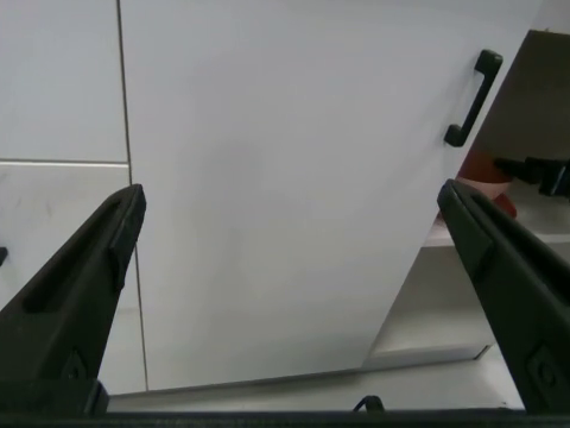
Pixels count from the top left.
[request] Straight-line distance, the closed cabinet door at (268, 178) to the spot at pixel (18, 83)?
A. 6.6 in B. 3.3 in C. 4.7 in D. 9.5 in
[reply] D. 9.5 in
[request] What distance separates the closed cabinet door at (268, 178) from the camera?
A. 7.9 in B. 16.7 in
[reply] B. 16.7 in
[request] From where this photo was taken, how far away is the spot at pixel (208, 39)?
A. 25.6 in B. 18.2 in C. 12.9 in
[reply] C. 12.9 in
